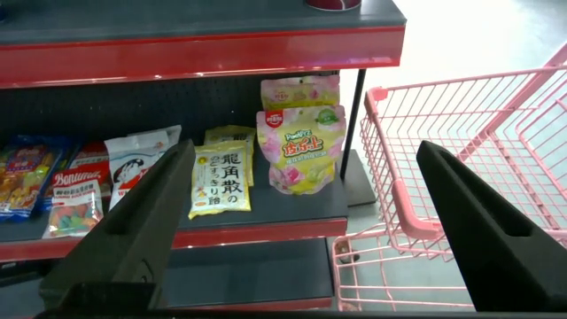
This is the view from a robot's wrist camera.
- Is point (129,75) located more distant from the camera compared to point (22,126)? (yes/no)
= no
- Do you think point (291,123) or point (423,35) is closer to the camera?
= point (291,123)
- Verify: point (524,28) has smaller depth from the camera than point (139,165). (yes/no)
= no
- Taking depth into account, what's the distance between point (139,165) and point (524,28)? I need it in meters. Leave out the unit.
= 2.350
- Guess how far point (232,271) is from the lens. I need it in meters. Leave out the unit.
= 0.939
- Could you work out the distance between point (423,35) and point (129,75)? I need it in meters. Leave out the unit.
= 1.996
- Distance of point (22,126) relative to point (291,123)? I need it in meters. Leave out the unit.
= 0.691
